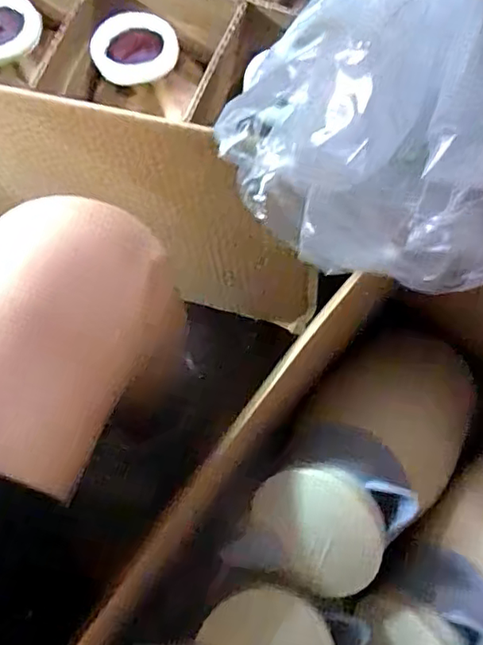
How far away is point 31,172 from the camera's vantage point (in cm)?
45.6

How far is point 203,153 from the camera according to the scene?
37.1 cm

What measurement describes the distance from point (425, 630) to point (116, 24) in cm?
43.6

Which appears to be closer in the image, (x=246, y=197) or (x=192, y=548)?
(x=246, y=197)

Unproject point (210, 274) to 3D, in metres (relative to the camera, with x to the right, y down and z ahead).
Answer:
(-0.024, -0.041, 0.494)

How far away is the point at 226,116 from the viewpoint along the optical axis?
30.1cm

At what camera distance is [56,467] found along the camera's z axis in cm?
34.3

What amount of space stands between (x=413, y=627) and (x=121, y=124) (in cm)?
36.5

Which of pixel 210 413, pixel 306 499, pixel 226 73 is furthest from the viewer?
pixel 210 413

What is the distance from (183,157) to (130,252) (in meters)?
0.087

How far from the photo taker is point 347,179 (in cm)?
29.3

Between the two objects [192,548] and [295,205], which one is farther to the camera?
[192,548]

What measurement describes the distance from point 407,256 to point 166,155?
0.576 ft

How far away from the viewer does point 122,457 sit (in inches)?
27.21

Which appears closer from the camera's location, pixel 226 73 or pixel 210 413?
pixel 226 73

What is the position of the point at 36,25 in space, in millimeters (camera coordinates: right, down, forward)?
(-147, -217, 436)

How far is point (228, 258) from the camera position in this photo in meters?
0.466

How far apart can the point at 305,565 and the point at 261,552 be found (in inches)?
1.17

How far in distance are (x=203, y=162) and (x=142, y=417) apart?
15.76 inches

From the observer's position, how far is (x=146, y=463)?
693mm

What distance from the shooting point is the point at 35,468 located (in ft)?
1.111

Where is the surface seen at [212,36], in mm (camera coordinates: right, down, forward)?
(-20, -215, 433)

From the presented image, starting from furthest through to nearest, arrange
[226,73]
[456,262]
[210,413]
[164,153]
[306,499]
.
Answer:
[210,413]
[226,73]
[164,153]
[306,499]
[456,262]
